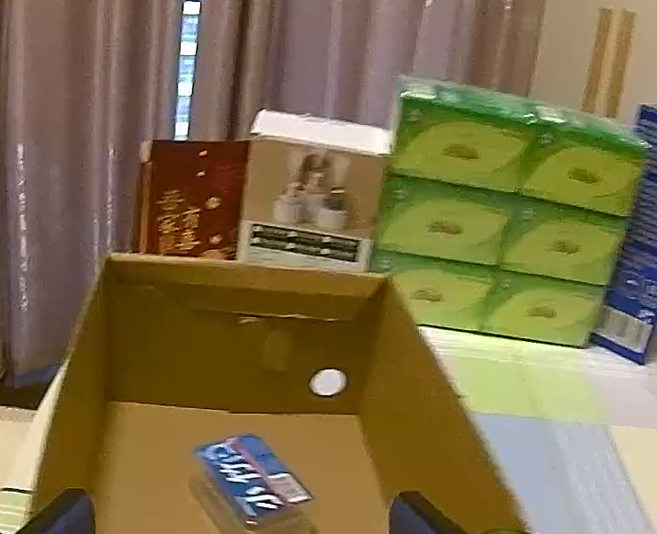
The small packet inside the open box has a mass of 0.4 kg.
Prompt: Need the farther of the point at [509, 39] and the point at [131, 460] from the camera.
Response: The point at [509, 39].

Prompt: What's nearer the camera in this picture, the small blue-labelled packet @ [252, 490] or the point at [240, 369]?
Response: The small blue-labelled packet @ [252, 490].

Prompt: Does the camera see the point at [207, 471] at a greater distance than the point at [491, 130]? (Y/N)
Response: N.

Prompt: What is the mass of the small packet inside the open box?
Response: The small packet has a mass of 0.4 kg.

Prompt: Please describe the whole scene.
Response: An open brown box sits in front with a small blue-labelled packet inside it. Behind it, a dark red box, a tan and white box, a stack of green packages and a blue box stand in a row on a surface with a colourful cover. Curtains hang in the background.

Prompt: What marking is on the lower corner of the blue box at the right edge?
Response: A white barcode label

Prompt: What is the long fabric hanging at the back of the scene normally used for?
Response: Curtains like these are normally used to cover a window and block light.

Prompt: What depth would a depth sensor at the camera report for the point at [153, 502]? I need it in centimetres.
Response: 41.7 centimeters.

